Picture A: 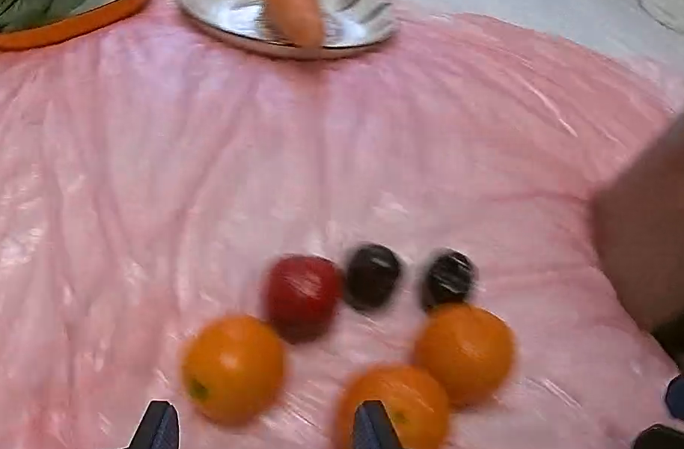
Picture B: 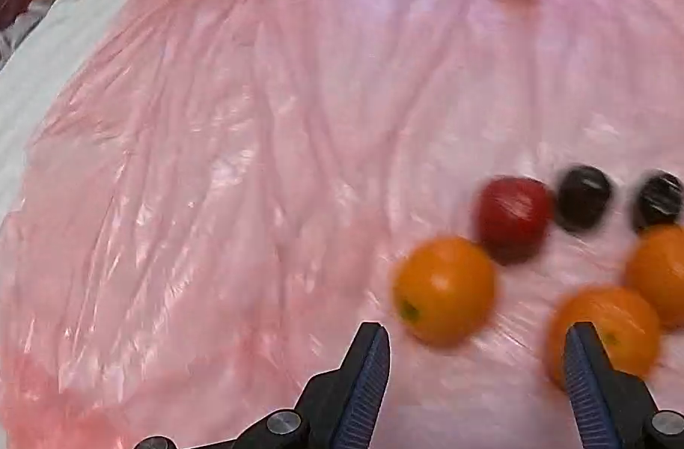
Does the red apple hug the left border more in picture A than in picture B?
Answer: yes
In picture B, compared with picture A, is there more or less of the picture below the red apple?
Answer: more
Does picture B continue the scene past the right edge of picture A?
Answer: no
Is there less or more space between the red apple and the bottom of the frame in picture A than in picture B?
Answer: less
